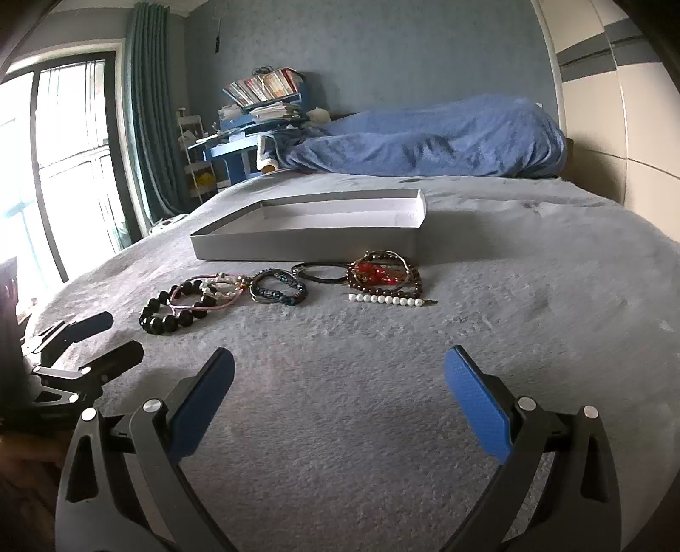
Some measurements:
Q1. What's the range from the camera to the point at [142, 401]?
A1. 11.7 cm

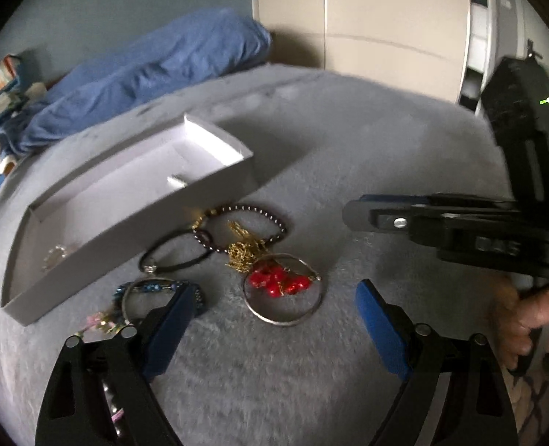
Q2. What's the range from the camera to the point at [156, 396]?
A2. 8.4 cm

